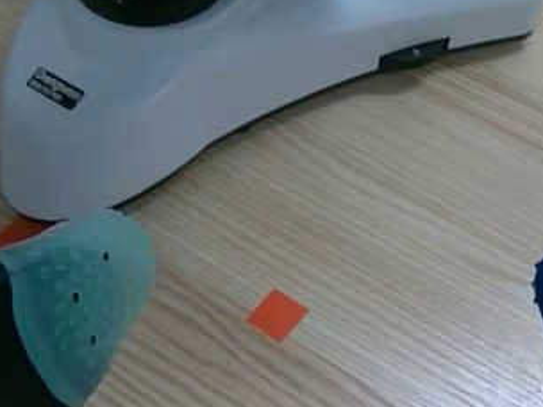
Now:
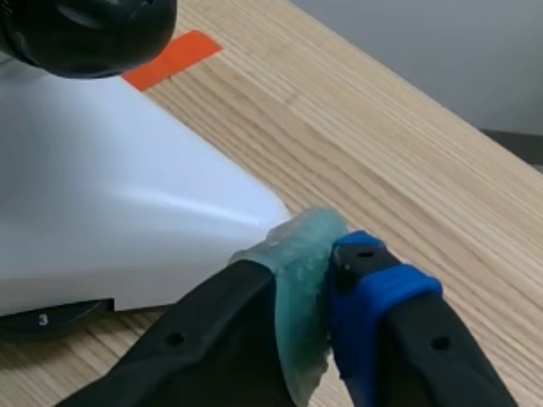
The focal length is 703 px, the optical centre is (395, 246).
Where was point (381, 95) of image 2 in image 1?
out of view
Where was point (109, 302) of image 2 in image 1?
[448, 41]
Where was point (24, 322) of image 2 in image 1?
[405, 55]
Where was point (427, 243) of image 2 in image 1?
out of view
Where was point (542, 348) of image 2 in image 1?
out of view
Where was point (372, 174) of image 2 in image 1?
out of view
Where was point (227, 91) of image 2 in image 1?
out of view
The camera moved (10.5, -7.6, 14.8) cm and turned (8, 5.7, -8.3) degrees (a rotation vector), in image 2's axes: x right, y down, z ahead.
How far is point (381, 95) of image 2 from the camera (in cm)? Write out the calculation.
In image 1: out of view, so can't triangulate
Depth ≈ 40.2 cm
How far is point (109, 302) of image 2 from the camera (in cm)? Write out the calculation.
In image 1: (448, 41)
Lens distortion: small
Corrected for the turn = (448, 41) rotated by (-8, -5.7, 8.3) degrees = (399, 149)
Shift in x = 399 - 109 = 290 px
Pixels from centre = 399 - 395 = 4 px
Depth = (focal length · move right - pixels from centre · move ahead) / shift = (703 · 10.5 - 4 · 14.8) / 290 = (7381.5 - 59.2) / 290 = 7322.3 / 290 = 25.2 cm
